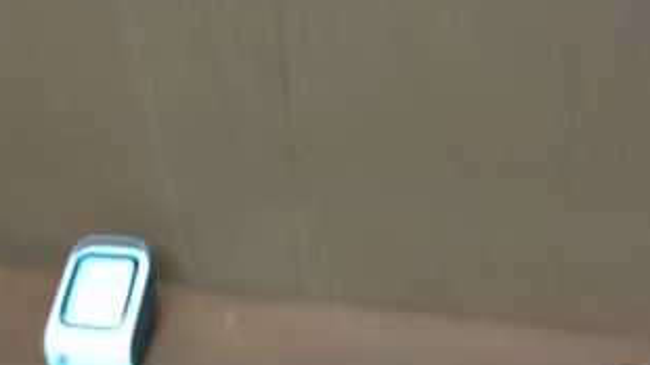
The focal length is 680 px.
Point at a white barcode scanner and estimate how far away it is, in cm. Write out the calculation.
Location: (103, 313)
Endpoints: (55, 298), (153, 327)
Size in pixels = sqrt((153 - 55)^2 + (327 - 298)^2) = 102 px
True size ≈ 10.4 cm
Distance = focal length * true size / size in pixels = 680 * 10.4 / 102 = 69.3 cm
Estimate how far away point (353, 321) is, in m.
0.73
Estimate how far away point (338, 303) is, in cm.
75.2
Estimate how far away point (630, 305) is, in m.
0.65
